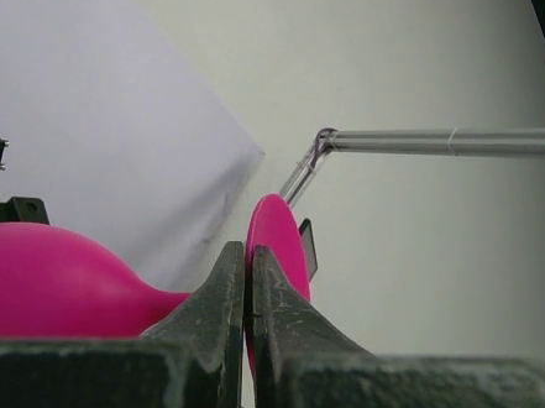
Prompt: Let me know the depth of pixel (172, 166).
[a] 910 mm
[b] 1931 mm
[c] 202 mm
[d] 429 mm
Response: a

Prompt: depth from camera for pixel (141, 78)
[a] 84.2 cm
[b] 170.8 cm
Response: a

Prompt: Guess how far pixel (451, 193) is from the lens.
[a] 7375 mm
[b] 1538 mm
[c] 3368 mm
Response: b

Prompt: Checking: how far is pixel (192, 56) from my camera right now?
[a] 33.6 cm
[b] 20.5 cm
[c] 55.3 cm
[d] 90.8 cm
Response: d

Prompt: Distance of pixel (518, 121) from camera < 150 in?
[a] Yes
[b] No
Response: a

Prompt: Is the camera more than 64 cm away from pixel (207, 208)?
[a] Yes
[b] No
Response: a

